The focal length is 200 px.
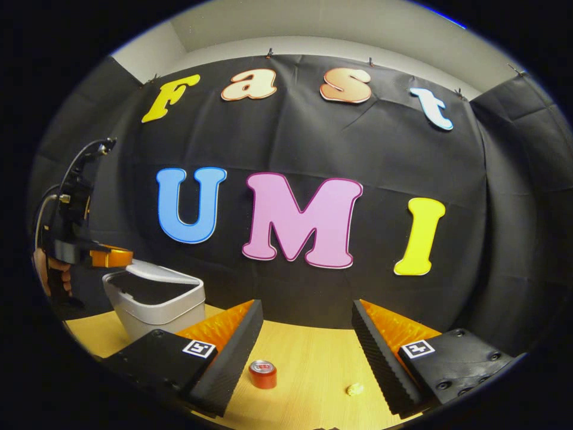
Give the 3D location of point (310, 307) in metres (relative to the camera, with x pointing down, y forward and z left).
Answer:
(0.381, 0.607, -0.080)

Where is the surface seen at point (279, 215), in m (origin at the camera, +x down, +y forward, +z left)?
(0.001, 0.586, 0.023)

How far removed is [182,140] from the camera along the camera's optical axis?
63.1 centimetres

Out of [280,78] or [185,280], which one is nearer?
[185,280]

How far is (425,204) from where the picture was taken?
514 millimetres

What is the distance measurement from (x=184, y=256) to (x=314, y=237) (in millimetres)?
517

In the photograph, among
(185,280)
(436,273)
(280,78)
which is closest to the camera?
(185,280)

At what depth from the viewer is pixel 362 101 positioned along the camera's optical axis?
1.804 feet

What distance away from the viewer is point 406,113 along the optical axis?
0.521 metres

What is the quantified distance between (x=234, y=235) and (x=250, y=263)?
119mm

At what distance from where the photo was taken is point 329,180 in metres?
0.563

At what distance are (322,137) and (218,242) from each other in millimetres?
542

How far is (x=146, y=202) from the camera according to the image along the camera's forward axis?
0.657m

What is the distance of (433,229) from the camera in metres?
0.511

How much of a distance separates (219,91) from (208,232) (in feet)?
2.205

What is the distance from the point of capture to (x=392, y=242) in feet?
1.774

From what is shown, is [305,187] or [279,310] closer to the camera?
[305,187]
